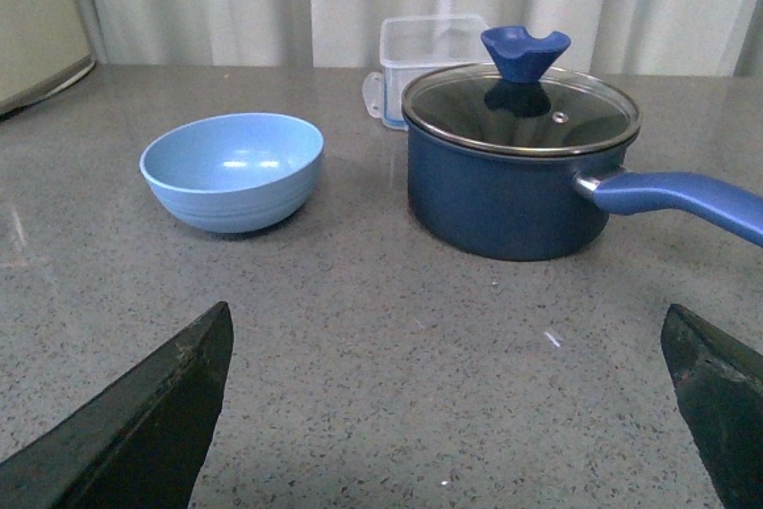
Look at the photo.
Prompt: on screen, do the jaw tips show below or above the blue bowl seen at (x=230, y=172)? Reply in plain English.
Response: In the image, the jaw tips are below the blue bowl seen at (x=230, y=172).

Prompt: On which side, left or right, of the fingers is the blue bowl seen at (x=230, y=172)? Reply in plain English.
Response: Measured against the claw, the blue bowl lies left.

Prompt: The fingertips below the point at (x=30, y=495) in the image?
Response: No.

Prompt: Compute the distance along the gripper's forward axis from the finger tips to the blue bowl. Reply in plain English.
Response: The blue bowl lies ahead of the gripper tips, along the gripper axis, by 12.7 inches.

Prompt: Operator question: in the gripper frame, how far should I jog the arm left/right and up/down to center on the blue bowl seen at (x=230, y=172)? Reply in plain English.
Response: The sideways and vertical offset from the gripper's axis to the blue bowl seen at (x=230, y=172) is 5.9 inches left and 5.3 inches down.

